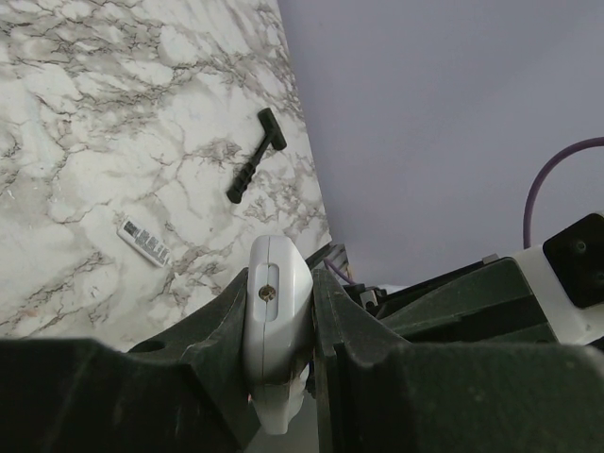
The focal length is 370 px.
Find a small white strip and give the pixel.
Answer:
(144,241)

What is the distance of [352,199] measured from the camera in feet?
2.74

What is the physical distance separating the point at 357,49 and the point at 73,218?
669mm

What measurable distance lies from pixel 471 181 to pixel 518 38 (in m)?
0.27

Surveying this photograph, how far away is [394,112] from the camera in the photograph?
0.76 metres

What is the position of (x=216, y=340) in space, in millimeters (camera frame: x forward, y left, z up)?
(78, 19, -23)

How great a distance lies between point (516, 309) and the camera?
0.19 metres

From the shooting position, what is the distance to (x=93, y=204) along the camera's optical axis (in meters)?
0.31

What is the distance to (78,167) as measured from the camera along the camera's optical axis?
302 millimetres

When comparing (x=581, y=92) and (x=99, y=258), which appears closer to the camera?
(x=99, y=258)

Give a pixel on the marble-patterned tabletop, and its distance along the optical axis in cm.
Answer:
(94, 113), 32.5 cm

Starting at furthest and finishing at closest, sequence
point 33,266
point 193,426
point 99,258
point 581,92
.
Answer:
point 581,92, point 99,258, point 33,266, point 193,426

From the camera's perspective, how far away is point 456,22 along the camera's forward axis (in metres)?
0.69

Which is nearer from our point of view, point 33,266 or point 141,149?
point 33,266

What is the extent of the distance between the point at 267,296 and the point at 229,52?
54.6 cm

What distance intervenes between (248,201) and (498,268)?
15.61 inches

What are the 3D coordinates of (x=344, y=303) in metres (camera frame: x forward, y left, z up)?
(0.105, -0.011, -0.021)

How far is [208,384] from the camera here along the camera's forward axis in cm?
6.5

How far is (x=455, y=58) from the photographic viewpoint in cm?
70.4
